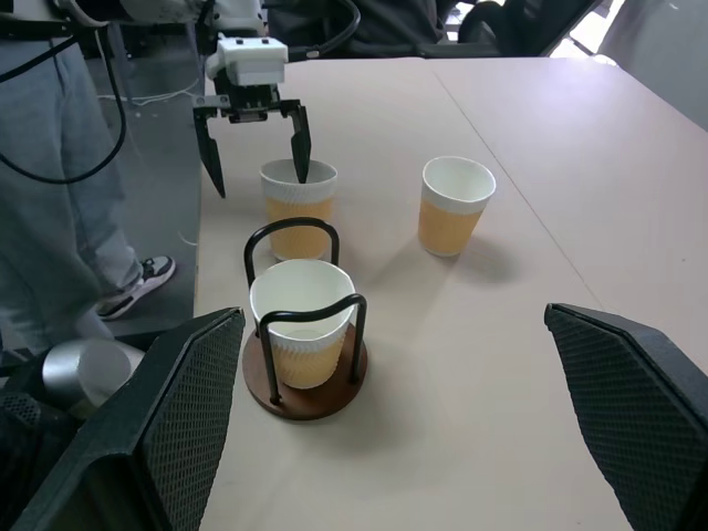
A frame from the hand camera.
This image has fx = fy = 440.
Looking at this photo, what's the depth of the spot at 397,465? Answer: About 12.1 in from the camera.
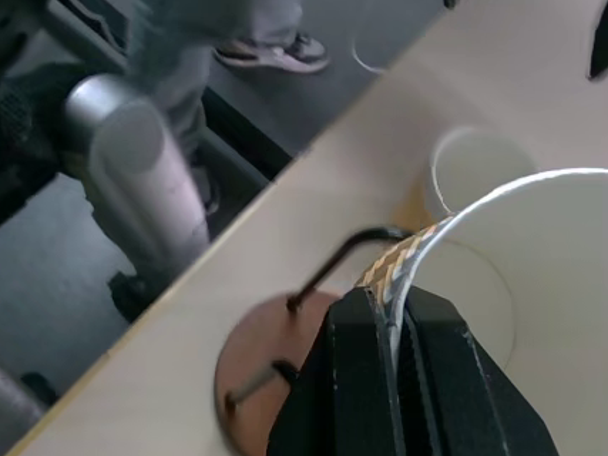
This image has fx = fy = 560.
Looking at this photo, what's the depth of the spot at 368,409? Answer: About 2.5 in from the camera.
